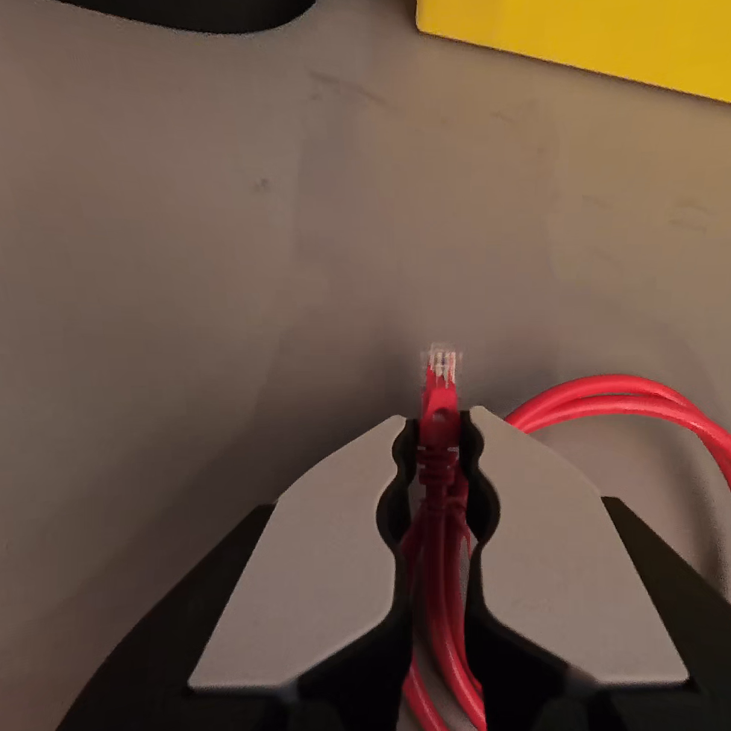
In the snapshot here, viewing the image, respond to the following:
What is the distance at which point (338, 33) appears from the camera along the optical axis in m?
0.208

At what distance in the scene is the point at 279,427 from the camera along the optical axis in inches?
6.10

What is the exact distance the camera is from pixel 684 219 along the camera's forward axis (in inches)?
7.48

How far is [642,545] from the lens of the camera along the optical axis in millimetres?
74

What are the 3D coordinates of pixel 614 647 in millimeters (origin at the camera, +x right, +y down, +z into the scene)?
(35, 40, 57)

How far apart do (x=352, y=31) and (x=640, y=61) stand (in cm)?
11.2

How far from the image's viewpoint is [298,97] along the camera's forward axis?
7.77 inches

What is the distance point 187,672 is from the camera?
6.4 centimetres

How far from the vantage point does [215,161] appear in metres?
0.186

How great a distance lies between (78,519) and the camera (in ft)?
0.472

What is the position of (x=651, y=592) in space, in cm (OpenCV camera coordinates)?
(4.5, 3.6, 6.4)

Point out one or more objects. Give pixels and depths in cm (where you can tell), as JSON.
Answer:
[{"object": "grey table", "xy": [179, 276], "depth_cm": 17.1}, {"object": "red ethernet cord", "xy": [439, 423]}]
